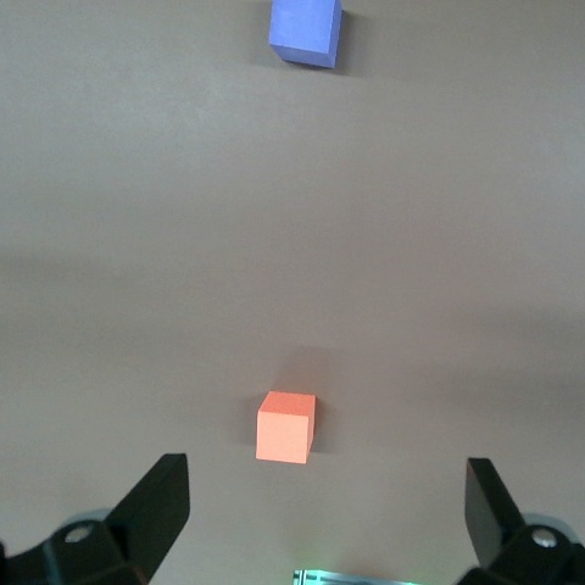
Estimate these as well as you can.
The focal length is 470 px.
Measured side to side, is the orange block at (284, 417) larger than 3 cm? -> Yes.
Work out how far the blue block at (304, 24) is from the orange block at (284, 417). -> Roughly 41.8 cm.
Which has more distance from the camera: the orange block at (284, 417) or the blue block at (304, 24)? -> The orange block.
